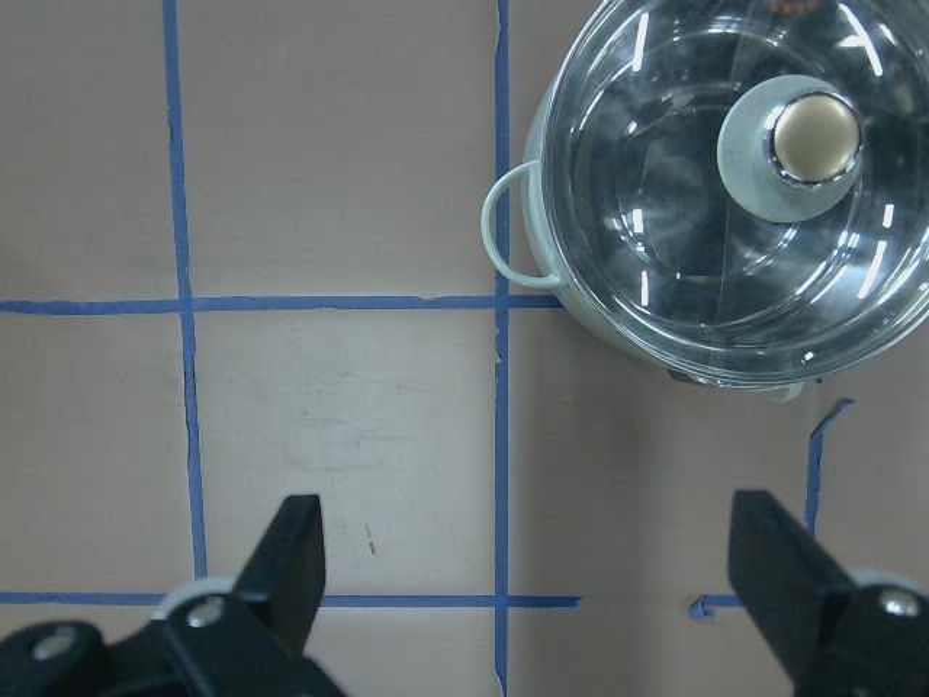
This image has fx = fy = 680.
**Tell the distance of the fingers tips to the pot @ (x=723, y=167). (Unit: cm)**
It's 23.7 cm.

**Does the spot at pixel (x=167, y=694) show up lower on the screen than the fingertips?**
Yes.

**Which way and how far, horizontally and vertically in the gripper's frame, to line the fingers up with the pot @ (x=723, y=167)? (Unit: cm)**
Move 10.4 cm to the right and 8.7 cm up.

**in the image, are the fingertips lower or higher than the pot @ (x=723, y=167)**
In the image, the fingertips appear lower than the pot @ (x=723, y=167).

